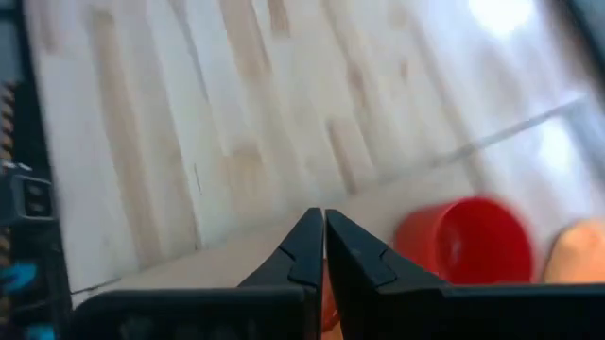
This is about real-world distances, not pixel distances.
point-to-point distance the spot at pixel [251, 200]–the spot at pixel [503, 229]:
24.9 cm
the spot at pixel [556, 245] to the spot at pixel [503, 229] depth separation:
11.5 cm
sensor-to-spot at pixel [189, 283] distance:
29.1 cm
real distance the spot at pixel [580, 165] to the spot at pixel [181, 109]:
52.3 cm
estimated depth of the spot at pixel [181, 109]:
37.3 cm
